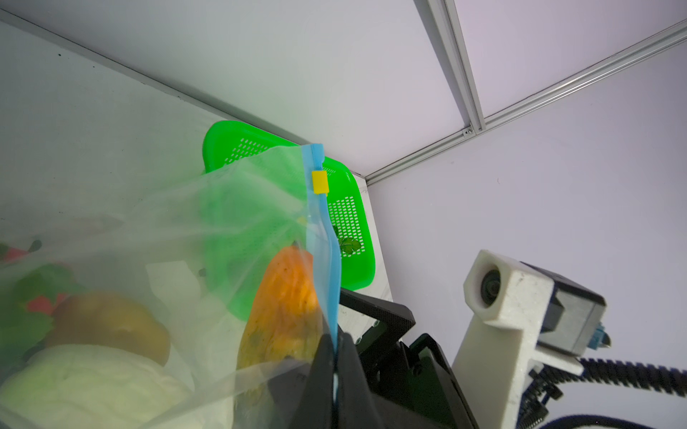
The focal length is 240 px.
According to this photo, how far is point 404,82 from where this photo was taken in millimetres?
508

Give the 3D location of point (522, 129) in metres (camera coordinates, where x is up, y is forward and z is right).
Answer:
(0.216, 0.679, 0.521)

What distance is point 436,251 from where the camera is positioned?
2.576ft

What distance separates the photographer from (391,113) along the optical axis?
23.42 inches

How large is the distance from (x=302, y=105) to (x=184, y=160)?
0.825 feet

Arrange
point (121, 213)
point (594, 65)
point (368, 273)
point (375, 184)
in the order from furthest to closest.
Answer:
1. point (375, 184)
2. point (594, 65)
3. point (368, 273)
4. point (121, 213)

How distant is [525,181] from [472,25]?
0.442 meters

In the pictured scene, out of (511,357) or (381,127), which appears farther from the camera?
(381,127)

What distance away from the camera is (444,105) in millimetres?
613

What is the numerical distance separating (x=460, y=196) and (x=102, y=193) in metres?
0.816

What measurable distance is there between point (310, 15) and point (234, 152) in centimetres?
22.0

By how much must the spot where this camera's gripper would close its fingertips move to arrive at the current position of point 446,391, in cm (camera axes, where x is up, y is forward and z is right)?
(-3.6, 3.0, 5.7)

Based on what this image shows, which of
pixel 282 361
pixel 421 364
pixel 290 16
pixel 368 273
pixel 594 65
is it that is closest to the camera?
pixel 282 361

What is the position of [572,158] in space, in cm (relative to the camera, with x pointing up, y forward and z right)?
(12.5, 61.4, 60.0)

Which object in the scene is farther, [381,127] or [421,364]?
[381,127]

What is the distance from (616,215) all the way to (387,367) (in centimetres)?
73.4

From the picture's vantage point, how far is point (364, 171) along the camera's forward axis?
2.885ft

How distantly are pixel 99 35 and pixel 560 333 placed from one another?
0.536 meters

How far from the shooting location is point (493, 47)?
0.470m

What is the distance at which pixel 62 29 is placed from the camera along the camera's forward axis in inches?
11.89

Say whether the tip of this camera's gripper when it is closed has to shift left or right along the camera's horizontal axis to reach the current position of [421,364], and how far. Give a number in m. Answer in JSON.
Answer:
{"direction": "right", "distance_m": 0.052}

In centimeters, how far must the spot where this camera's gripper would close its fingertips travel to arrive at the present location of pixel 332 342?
1.1

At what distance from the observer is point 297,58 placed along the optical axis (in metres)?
0.408

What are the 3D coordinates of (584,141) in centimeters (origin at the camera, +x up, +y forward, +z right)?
(16.4, 60.3, 62.0)

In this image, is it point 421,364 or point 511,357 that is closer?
point 511,357

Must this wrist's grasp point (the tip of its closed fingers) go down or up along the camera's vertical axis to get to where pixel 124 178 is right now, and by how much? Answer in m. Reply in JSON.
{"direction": "up", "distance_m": 0.089}

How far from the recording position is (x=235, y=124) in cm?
34.8
